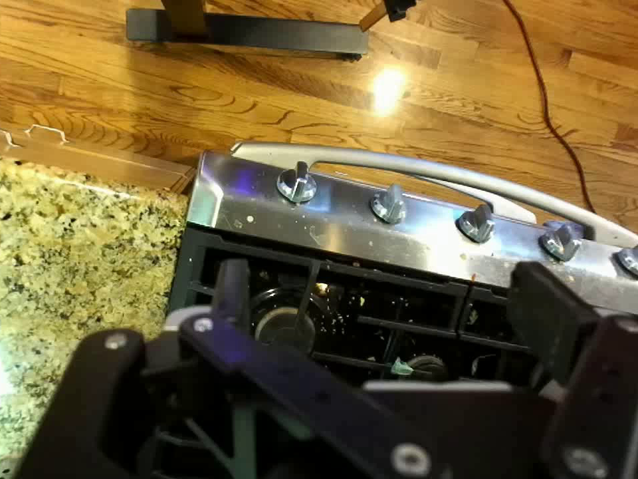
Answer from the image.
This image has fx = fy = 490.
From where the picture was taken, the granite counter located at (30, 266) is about 0.6m away.
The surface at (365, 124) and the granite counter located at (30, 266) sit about 1.2m from each other.
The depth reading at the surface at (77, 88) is 1.4m.
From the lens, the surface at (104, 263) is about 0.6m away.
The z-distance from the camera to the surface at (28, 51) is 1.4m.
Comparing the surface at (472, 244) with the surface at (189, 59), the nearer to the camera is the surface at (472, 244).
